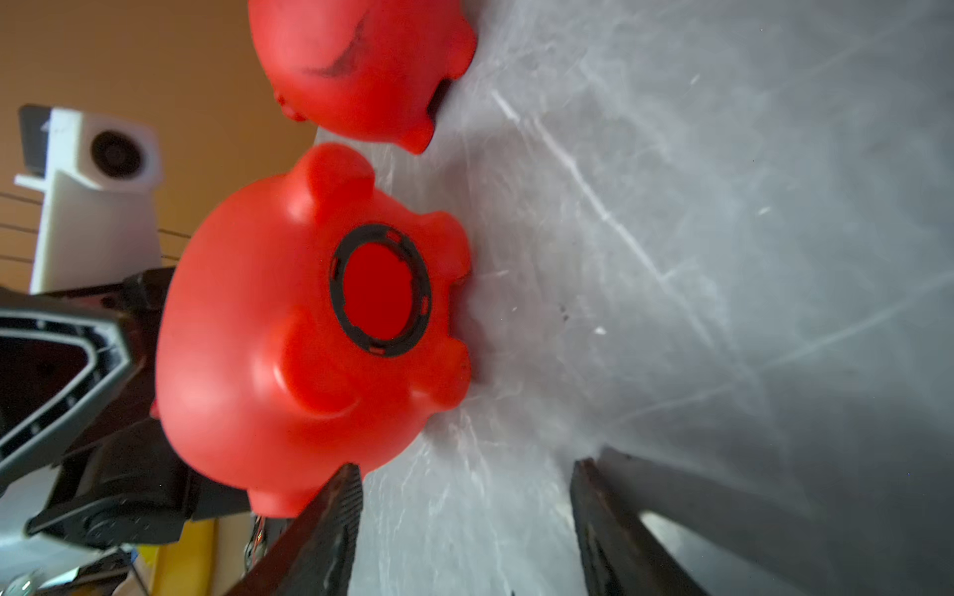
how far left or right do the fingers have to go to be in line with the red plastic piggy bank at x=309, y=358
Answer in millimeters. The left/right gap between the gripper fingers and the red plastic piggy bank at x=309, y=358 measures 46 mm to the left.
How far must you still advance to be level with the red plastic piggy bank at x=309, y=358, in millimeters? The forward distance from the fingertips along the gripper's pointing direction to the red plastic piggy bank at x=309, y=358 is 16 mm.
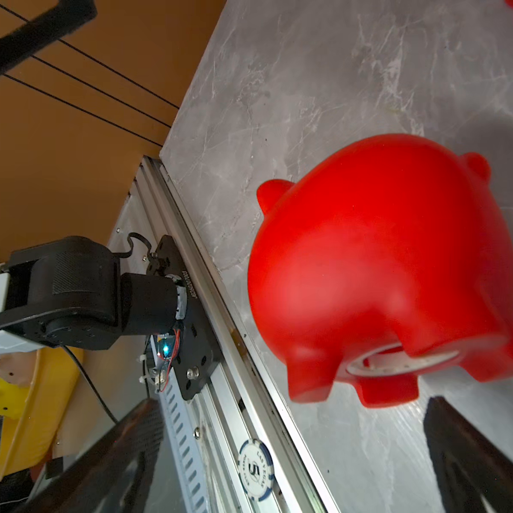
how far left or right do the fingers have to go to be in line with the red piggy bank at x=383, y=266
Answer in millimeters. The left/right gap between the gripper fingers and the red piggy bank at x=383, y=266 measures 27 mm to the right.
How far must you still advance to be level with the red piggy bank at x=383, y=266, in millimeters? The forward distance from the fingertips along the gripper's pointing direction to the red piggy bank at x=383, y=266 is 14 mm.
